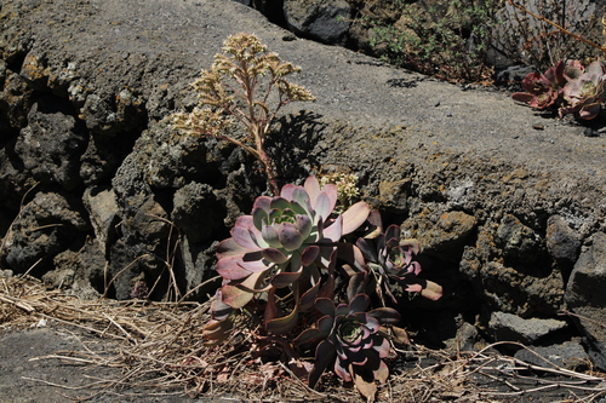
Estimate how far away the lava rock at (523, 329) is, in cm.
245.3
